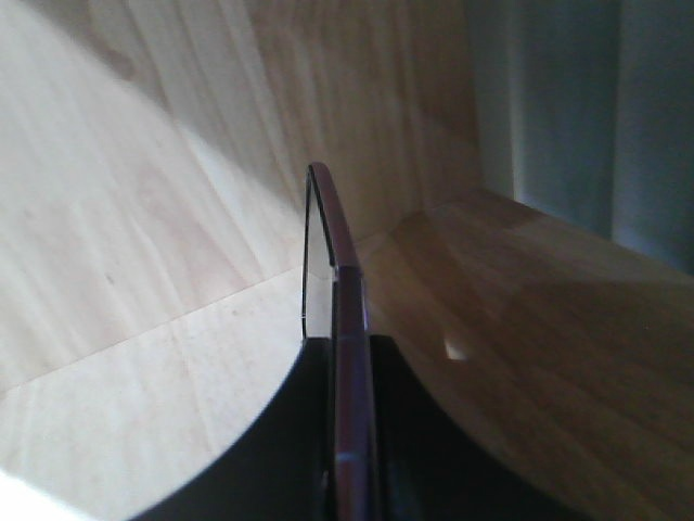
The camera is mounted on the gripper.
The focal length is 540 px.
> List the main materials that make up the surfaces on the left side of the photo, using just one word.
Wood
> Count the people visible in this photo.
There are no people visible in the photo.
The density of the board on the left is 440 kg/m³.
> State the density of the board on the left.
The density of the board on the left is 440 kg/m³.
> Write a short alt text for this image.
A thin, dark upright piece stands in front of pale wooden surfaces that are partly in shadow.
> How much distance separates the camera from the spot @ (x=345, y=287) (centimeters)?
12.4
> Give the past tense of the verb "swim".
The past tense of "swim" is "swam".
